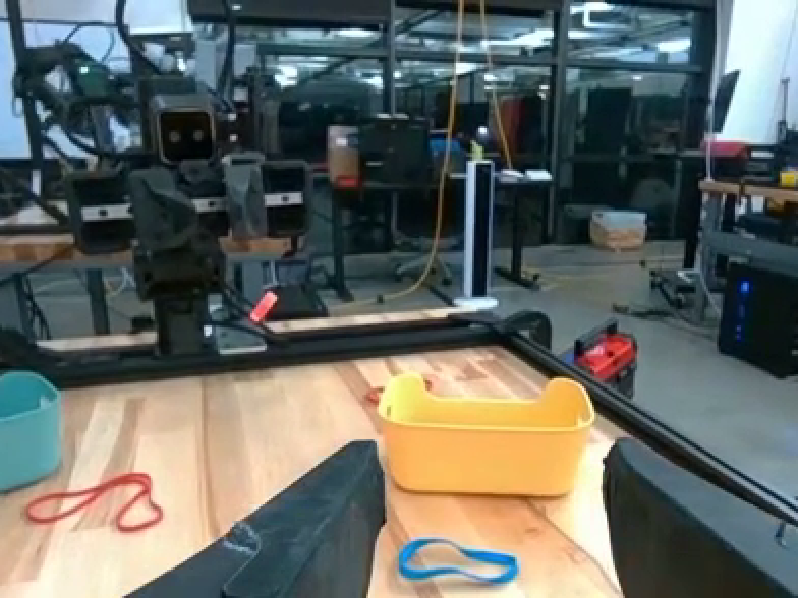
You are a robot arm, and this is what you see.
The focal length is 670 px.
- In gripper-forward terms, how far away is the yellow basket located at column 469, row 446 from the tips?
- 31.2 cm.
